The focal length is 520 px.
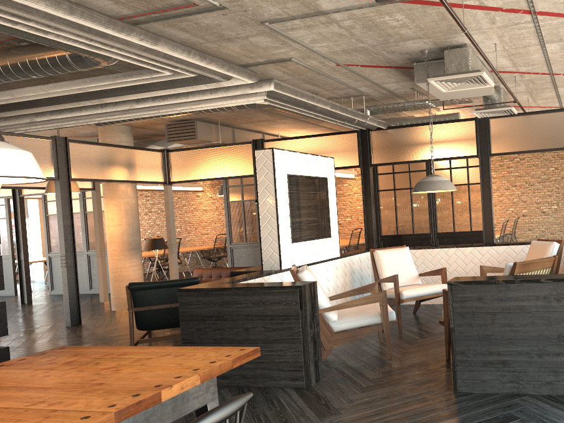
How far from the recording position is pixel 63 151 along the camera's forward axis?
907 centimetres

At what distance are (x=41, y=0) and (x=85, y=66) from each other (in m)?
1.53

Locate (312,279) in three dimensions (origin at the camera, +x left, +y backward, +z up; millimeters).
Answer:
(-276, -4903, -616)

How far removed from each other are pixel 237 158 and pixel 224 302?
5.42 meters

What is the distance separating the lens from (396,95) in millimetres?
7637

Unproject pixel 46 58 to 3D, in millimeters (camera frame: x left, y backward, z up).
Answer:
(1877, -5323, 1286)

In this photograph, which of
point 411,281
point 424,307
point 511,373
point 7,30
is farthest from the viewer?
point 424,307

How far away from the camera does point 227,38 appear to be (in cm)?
541

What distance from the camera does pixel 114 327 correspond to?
8.38 meters

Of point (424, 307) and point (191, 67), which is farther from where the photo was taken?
point (424, 307)

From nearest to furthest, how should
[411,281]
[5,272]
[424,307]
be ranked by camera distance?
[411,281] < [424,307] < [5,272]

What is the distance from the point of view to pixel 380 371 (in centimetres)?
441

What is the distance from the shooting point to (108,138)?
1007 cm

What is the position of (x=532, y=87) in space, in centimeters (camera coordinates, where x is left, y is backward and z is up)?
(-357, -703, 188)

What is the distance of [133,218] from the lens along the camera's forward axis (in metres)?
10.1

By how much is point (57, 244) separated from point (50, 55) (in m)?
9.10

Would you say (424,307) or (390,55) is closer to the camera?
(390,55)

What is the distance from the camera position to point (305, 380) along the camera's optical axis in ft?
14.1

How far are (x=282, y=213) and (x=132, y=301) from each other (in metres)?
1.83

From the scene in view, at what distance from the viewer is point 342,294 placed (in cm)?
540

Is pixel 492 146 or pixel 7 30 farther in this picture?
pixel 492 146

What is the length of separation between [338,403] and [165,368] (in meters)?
1.85

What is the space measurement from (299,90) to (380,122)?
230cm
